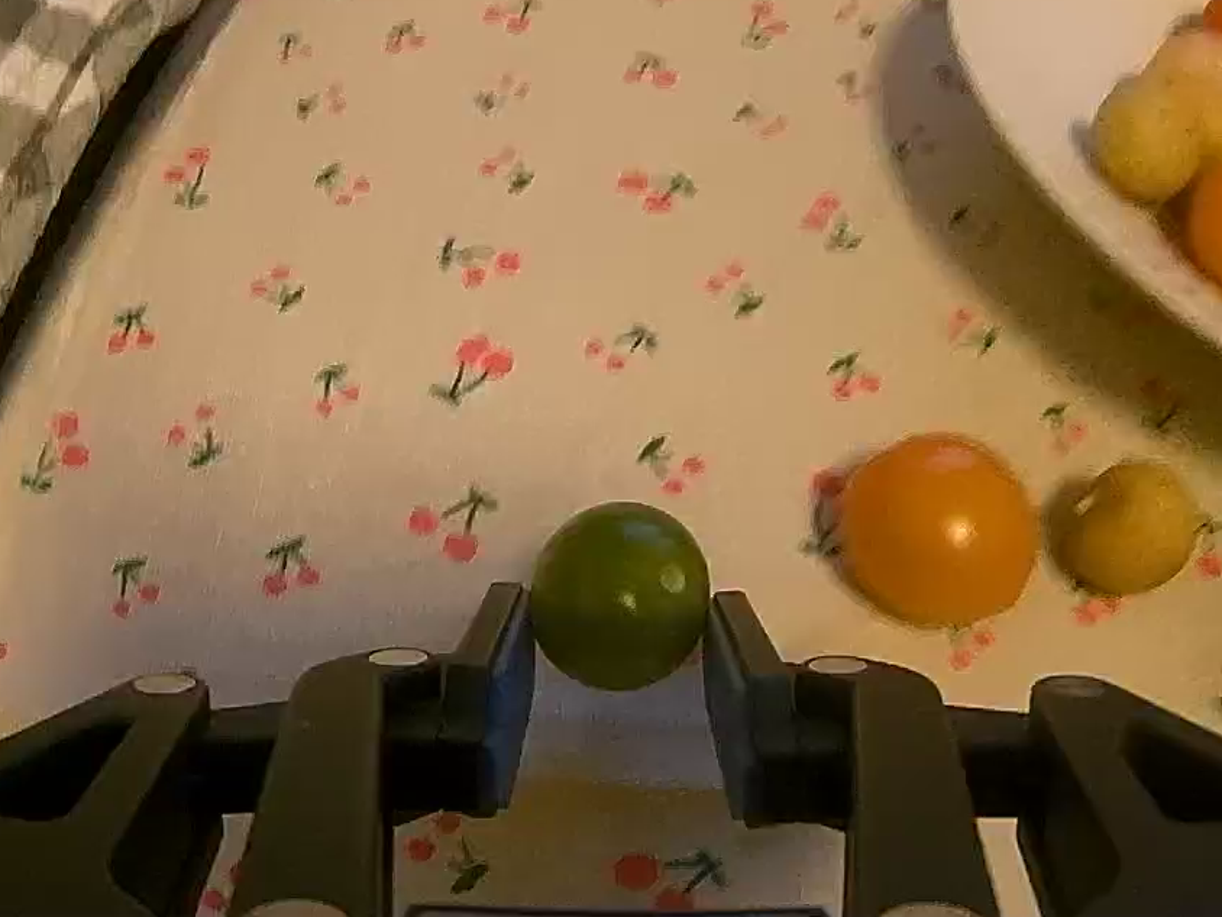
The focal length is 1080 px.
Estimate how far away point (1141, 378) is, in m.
0.226
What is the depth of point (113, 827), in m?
0.068
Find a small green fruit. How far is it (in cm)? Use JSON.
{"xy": [620, 597], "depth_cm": 14.5}
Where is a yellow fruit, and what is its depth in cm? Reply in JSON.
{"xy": [1132, 526], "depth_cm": 18.1}
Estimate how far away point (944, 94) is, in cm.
28.1
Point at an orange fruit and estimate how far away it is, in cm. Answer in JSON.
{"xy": [937, 530], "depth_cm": 17.4}
